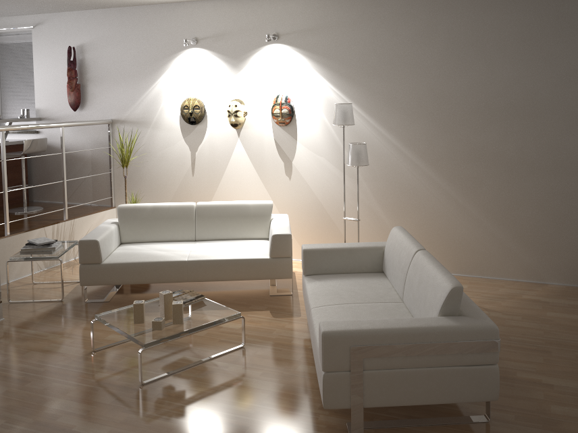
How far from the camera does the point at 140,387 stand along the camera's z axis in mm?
3758

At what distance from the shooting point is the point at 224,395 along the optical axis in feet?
11.9

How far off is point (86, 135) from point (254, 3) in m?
2.71

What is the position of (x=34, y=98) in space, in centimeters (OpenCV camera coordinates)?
(-328, -151, 758)

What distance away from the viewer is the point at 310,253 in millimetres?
4559

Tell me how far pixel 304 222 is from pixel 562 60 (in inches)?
116

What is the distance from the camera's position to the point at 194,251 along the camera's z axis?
17.3ft

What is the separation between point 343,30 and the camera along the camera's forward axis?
570cm

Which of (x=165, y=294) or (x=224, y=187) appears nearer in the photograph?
(x=165, y=294)

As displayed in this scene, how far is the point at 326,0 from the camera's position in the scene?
18.7 feet

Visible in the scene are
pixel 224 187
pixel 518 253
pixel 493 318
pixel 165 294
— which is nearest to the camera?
pixel 165 294

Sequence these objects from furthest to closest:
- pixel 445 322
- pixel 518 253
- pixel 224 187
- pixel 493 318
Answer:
pixel 224 187 > pixel 518 253 > pixel 493 318 > pixel 445 322

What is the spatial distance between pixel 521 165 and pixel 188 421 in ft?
11.9

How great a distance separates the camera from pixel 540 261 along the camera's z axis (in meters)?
5.42

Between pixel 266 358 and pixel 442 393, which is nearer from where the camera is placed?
pixel 442 393

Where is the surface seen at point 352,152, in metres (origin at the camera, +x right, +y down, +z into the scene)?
(0.56, -0.57, 5.23)

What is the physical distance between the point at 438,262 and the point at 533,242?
2.31 m

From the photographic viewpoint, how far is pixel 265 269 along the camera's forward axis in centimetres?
511

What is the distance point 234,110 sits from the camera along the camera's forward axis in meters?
6.20

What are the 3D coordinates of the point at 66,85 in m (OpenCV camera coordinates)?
(-2.72, -1.59, 7.17)

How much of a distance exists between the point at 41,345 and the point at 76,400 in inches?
37.6

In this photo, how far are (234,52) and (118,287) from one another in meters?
2.65

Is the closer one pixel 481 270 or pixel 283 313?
pixel 283 313
